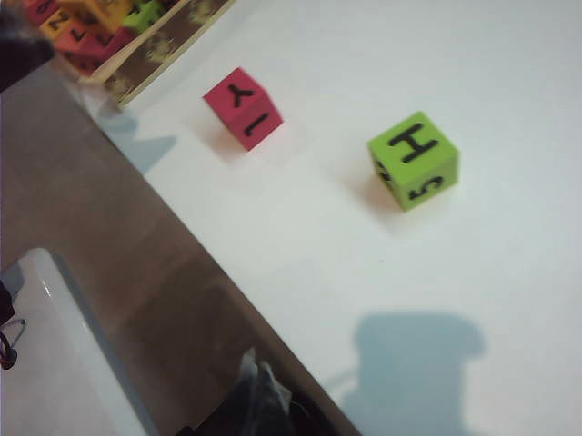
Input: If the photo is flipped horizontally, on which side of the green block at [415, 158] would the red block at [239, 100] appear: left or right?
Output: right
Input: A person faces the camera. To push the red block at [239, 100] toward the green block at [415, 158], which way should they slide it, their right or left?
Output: left
